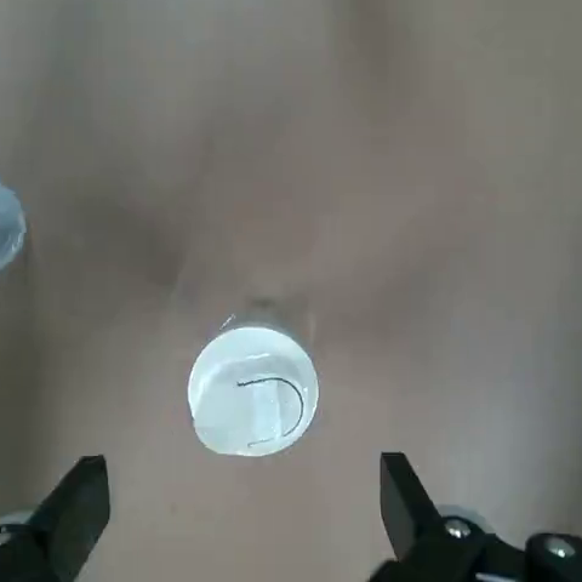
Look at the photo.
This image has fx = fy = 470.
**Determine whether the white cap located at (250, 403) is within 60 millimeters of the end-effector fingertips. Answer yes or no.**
yes

